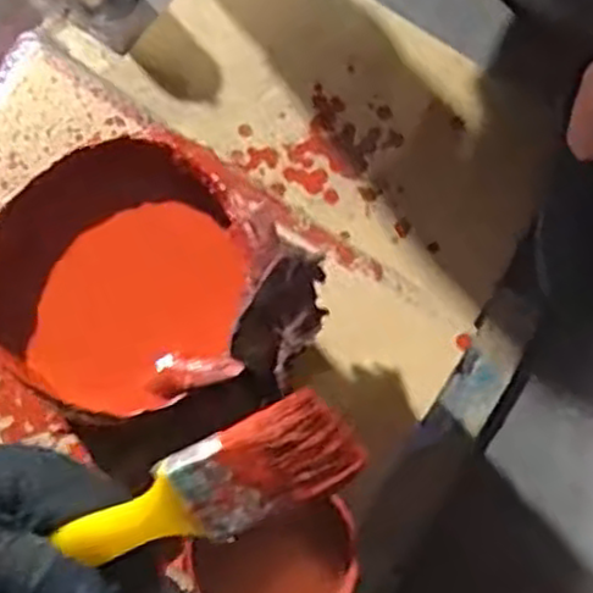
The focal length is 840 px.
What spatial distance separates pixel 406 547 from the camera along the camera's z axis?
29.53 inches

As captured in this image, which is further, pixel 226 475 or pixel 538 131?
pixel 538 131

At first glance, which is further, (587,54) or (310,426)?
(587,54)

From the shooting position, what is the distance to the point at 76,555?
338 millimetres

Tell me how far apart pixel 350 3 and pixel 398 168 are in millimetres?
184

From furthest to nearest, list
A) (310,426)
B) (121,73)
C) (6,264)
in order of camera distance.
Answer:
(121,73)
(6,264)
(310,426)

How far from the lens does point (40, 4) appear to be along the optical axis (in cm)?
88.2

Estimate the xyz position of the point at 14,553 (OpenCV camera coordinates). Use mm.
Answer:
(-110, 100, 328)

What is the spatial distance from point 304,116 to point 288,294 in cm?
46.5

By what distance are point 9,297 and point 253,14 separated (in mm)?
517

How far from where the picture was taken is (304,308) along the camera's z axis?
1.481ft

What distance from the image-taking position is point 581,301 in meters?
0.904

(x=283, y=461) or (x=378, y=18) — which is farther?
(x=378, y=18)

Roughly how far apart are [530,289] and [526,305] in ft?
0.056

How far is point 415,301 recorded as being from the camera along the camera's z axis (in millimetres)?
599

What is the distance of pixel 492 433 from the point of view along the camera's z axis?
81.9 centimetres

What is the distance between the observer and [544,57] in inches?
34.07

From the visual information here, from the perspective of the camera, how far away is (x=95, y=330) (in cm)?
55.7

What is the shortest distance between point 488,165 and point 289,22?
0.260 metres

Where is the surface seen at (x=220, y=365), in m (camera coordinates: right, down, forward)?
(-0.039, 0.035, 0.429)

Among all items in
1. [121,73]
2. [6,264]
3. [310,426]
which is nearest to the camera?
[310,426]

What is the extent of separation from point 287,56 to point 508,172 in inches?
10.48

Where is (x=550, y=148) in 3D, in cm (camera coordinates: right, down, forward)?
(26.3, -15.5, 89.1)
